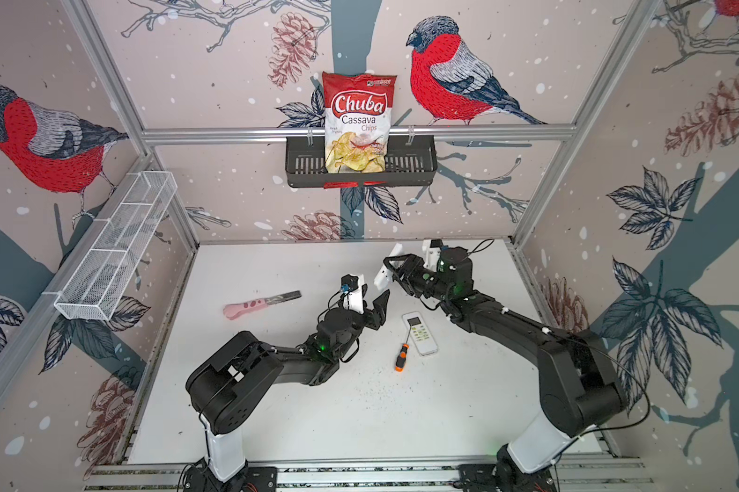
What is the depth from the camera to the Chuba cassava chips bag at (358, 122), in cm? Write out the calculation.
Edges: (324, 122), (392, 122)
Real size ≈ 17.4 cm
Size in pixels = 392 - 324 = 68 px
Focal length ≈ 340 px
Distance from the camera = focal length · real size / size in pixels = 340 · 17.4 / 68 = 87.0 cm
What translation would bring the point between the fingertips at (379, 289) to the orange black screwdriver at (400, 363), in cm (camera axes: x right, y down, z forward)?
6.3, 20.2, 5.7
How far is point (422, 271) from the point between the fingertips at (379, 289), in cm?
12.0
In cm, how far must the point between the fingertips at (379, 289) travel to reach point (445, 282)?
18.0
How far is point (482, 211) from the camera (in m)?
1.197
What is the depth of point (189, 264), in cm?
124.4
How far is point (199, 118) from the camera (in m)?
0.930
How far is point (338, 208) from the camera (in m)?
1.186
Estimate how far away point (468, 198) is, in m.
1.156
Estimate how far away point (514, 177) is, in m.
1.081
